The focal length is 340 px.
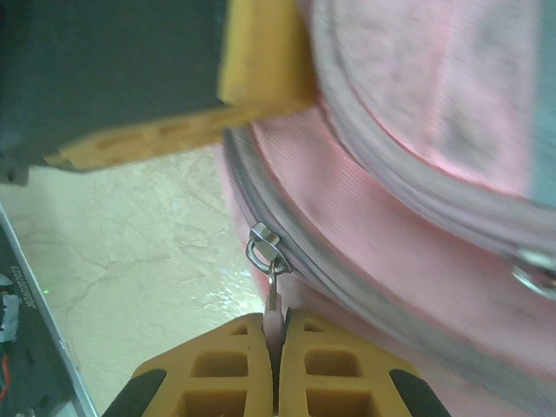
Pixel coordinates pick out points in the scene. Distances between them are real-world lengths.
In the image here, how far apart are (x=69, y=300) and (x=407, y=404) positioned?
0.280 meters

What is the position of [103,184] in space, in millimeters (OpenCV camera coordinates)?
(-136, -17, 268)

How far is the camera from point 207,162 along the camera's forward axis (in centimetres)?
23.3

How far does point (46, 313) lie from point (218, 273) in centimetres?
16.3

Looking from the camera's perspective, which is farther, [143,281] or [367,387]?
[143,281]

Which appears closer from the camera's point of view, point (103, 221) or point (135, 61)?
point (135, 61)

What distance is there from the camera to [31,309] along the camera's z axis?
0.897ft

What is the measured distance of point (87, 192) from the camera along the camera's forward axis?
0.275 metres

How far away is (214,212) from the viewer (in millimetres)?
224

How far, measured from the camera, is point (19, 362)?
0.840 feet

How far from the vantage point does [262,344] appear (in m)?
0.074

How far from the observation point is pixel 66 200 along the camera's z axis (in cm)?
28.3

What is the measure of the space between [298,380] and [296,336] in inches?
0.62

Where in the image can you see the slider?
(262,242)

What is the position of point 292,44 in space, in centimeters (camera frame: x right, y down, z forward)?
(0.4, -3.7, 7.9)

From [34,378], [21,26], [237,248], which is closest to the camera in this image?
[21,26]

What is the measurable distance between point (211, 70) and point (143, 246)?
0.207 metres

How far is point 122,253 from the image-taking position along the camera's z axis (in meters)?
0.250
